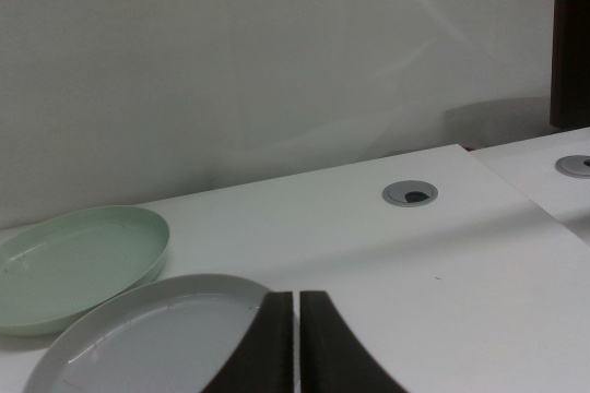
The displacement from the fingertips to the grey bowl at x=158, y=338 in the end-effector frame is 98 mm to the left, 158 mm down and 210 mm forward.
The gap between the jaw tips and the green bowl at x=68, y=265 is about 433 mm.
